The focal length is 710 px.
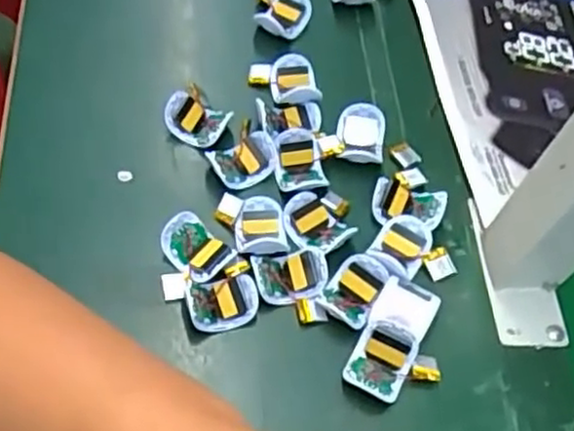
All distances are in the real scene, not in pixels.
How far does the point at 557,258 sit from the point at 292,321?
146 mm

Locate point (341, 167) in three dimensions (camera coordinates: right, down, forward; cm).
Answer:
(3.3, -3.0, 46.6)

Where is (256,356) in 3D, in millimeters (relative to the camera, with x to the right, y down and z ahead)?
(-18, 80, 398)

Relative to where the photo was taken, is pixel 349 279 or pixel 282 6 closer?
pixel 349 279

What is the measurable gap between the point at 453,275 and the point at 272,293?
10.9 centimetres

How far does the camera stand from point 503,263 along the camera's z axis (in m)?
0.414

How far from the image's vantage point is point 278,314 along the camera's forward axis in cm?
40.9

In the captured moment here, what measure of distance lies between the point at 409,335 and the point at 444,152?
0.146 m

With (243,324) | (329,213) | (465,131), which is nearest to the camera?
(243,324)

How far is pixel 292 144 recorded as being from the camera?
456mm

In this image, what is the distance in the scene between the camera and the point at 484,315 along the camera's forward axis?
0.426m

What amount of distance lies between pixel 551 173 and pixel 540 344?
4.20 inches

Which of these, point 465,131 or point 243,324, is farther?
point 465,131

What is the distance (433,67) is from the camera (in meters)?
0.522

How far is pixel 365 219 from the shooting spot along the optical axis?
0.444m

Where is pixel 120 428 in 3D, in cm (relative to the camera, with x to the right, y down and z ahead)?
(-6.6, 8.5, 27.2)

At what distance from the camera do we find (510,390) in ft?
1.317

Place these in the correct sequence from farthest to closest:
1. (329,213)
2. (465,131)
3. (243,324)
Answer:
(465,131), (329,213), (243,324)

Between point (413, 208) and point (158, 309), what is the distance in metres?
0.166

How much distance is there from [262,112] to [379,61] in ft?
0.349

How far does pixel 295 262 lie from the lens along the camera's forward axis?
0.418 m

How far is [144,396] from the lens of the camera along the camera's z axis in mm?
285

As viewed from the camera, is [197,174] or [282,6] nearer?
[197,174]
